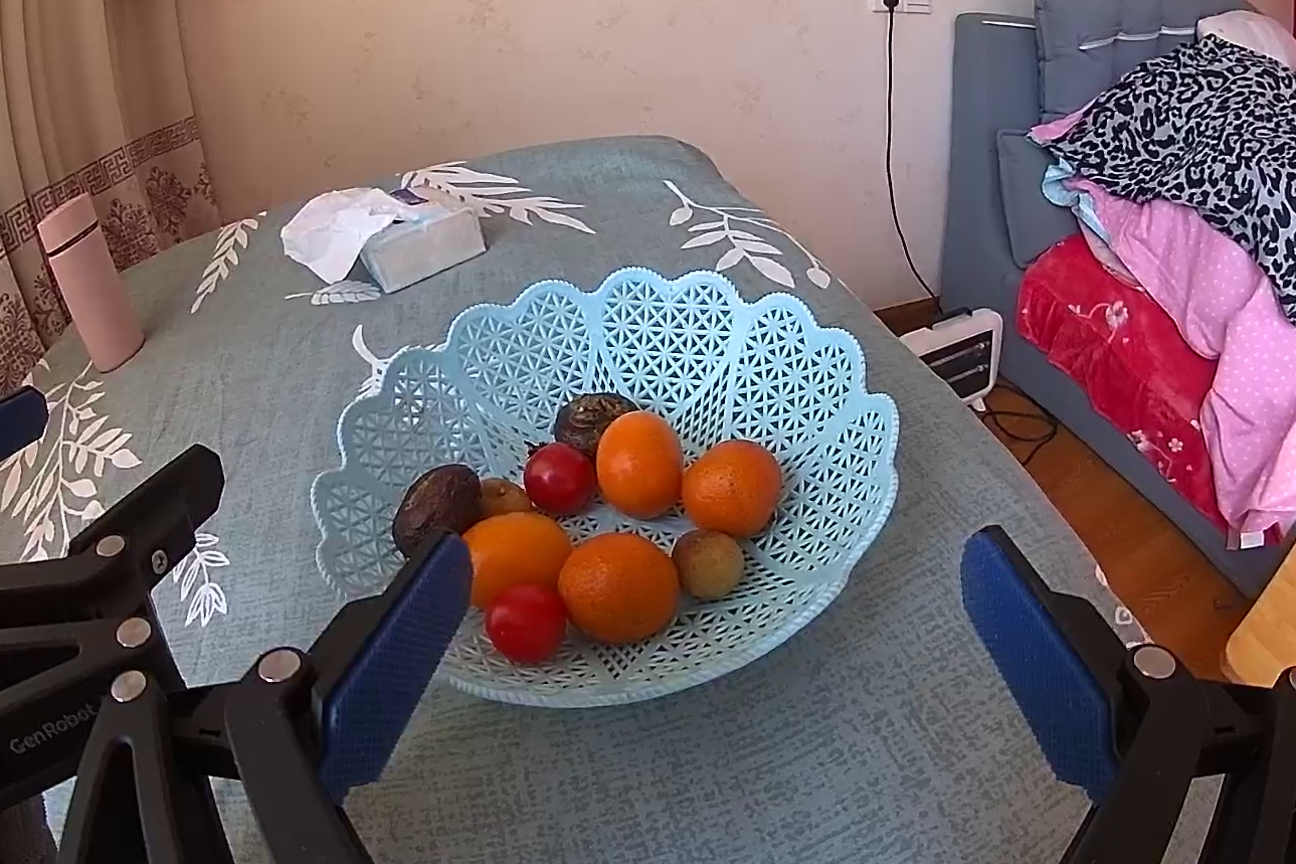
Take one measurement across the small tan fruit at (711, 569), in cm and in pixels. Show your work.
Physical span: about 2.4 cm
Opposite edges: (698, 529), (720, 596)
Span in pixels = sqrt((720 - 698)^2 + (596 - 529)^2) = 71 px
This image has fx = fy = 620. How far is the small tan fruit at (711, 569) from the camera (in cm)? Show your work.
Depth = focal length * physical span / span in pixels = 620 * 2.4 / 71 = 21.0 cm
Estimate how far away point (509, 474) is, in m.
0.268
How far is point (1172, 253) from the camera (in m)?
0.949
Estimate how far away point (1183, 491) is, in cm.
93.6
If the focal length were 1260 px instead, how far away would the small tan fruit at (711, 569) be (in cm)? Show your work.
Depth = focal length * physical span / span in pixels = 1260 * 2.4 / 71 = 42.6 cm
